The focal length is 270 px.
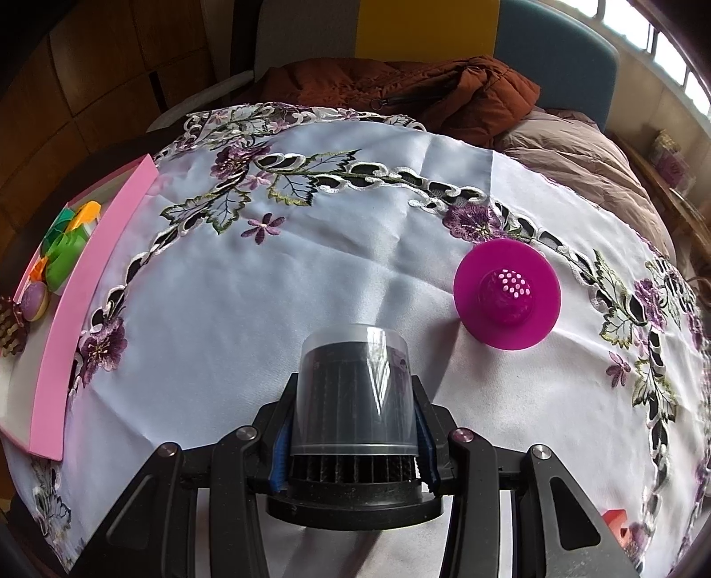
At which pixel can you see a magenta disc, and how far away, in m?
(507, 296), 0.115 m

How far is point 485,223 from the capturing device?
173 millimetres

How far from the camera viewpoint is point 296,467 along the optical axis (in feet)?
0.24

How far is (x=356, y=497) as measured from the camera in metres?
0.06

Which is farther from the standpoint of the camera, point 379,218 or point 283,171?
point 283,171

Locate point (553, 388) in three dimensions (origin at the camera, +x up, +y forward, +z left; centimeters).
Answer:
(-4.3, 11.8, -11.1)

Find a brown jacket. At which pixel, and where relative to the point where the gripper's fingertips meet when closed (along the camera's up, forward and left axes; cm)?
(400, 94), offset (43.2, 24.7, -8.4)

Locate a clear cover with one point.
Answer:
(356, 391)

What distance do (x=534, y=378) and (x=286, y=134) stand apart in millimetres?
301

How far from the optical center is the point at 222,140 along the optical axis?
0.24 meters

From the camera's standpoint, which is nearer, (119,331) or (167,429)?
(167,429)

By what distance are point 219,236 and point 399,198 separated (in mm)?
127

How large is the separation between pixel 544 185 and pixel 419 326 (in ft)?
0.74

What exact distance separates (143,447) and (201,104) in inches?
33.88

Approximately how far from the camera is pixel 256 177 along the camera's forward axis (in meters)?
0.20

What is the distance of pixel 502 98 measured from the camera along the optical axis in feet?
1.03

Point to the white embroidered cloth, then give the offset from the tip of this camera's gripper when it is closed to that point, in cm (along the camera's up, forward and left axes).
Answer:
(311, 267), offset (6.1, 2.2, 2.5)

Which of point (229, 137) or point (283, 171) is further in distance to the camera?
point (229, 137)

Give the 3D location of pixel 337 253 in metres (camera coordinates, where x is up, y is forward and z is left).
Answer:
(0.033, 0.156, 0.009)

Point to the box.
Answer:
(89,276)

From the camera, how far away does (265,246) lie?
15.8cm

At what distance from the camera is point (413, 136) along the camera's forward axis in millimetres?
234
